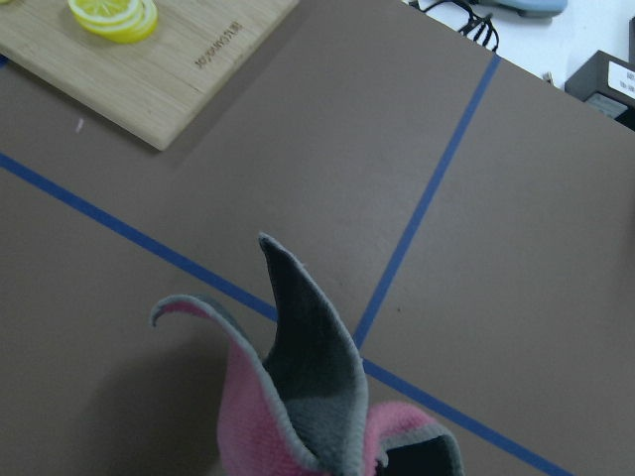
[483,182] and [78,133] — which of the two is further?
[483,182]

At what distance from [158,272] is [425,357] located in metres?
0.229

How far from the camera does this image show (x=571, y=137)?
510 mm

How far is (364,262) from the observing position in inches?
15.90

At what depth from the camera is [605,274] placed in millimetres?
451

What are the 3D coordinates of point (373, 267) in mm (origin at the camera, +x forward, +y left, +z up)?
(404, -48, -27)

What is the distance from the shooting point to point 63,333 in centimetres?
33.5

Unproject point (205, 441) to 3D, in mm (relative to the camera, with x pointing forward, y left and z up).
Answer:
(329, 81, -147)

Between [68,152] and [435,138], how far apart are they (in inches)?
13.44

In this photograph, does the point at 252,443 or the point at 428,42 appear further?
the point at 428,42

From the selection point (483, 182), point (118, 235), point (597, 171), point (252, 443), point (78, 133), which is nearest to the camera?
point (252, 443)

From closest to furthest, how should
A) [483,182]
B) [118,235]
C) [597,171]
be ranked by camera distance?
[118,235] < [483,182] < [597,171]

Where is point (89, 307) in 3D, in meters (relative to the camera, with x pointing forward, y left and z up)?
(0.345, 0.172, -0.054)

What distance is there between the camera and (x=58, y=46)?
40.3cm

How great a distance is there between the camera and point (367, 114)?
46.3 cm

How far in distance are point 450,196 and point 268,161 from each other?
18.0 centimetres

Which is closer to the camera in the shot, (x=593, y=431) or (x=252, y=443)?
(x=252, y=443)

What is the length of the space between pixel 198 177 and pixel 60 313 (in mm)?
153

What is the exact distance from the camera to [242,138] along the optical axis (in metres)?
0.424

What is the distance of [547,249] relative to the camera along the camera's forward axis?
44.8 centimetres

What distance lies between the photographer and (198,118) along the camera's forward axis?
42.2 cm

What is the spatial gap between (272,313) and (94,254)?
0.147 m

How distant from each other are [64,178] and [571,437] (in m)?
0.474
